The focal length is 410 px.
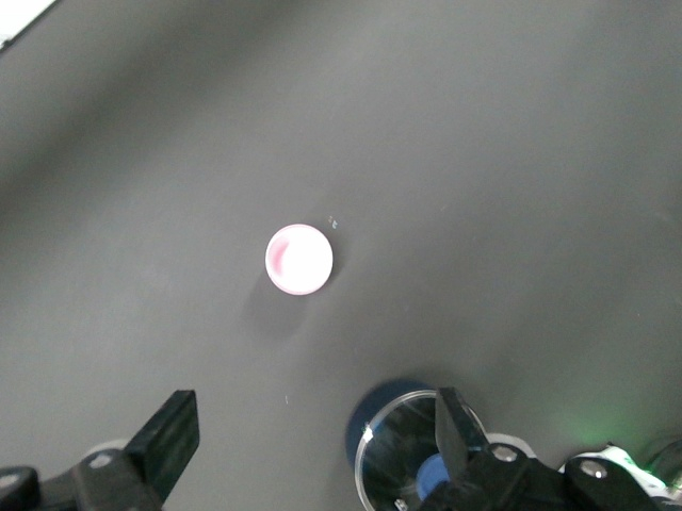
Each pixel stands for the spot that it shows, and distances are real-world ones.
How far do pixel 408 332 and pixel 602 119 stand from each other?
0.48 metres

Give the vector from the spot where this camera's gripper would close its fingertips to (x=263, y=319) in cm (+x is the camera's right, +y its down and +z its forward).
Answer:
(-9.4, 1.5, 36.9)

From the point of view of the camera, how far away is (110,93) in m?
0.51

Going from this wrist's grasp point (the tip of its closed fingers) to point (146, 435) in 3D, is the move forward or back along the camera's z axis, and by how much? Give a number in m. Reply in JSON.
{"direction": "back", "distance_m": 0.045}

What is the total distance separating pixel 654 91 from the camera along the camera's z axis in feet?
2.29

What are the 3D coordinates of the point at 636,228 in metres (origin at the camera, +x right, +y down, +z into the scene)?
(0.480, -0.052, 0.673)

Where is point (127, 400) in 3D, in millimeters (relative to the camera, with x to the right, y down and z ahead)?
(-261, 170, 493)

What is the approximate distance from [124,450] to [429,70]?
62.1 cm

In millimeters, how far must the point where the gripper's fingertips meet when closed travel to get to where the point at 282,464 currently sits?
421

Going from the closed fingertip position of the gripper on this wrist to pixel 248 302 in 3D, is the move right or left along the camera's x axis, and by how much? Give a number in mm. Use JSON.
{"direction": "left", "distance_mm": 113}

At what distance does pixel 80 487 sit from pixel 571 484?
0.380 feet

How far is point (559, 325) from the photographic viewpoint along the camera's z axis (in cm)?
63.1

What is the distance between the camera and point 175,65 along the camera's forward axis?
52.6 centimetres

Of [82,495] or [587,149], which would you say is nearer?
[82,495]

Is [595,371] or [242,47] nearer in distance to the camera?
[242,47]

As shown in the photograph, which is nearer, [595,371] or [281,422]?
[281,422]

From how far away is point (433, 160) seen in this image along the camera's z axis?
0.60 m

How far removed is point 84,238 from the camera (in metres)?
0.49

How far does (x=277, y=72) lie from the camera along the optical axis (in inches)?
21.83

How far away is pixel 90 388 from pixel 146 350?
0.244 ft

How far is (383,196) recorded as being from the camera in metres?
0.58

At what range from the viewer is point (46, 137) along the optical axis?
1.602ft

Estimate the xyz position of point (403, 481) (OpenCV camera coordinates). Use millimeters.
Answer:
(68, 258, 476)

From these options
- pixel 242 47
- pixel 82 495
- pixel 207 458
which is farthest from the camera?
pixel 242 47

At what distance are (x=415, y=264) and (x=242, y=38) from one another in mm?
384

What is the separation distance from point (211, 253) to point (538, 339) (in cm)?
48.9

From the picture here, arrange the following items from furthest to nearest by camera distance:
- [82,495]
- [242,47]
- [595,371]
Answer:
[595,371] → [242,47] → [82,495]
